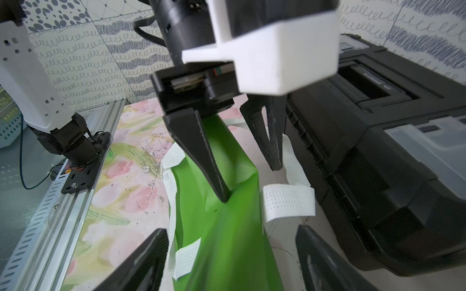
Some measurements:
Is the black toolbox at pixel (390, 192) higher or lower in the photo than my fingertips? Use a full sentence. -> The black toolbox at pixel (390, 192) is higher in the photo.
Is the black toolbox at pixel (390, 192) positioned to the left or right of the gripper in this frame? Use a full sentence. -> To reach the black toolbox, the hand has to go right.
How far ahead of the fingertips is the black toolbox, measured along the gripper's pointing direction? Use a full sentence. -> Ignoring sideways offset, the black toolbox is ahead of the fingertips along the gripper's axis by 5.8 centimetres.
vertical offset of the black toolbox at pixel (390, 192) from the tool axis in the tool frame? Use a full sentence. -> The up/down move of the end effector in its own frame that lines it up with the black toolbox at pixel (390, 192) is 2.2 centimetres down.
